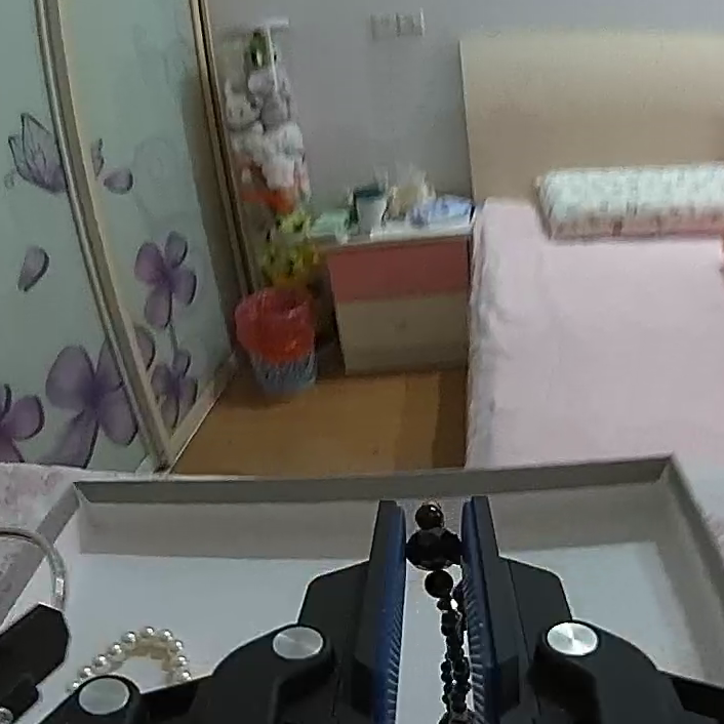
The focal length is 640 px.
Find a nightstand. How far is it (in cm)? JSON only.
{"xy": [403, 280], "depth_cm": 192.8}
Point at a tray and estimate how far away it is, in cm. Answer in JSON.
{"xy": [209, 562], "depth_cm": 30.1}
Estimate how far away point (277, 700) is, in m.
0.07
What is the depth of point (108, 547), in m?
0.31
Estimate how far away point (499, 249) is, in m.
1.67
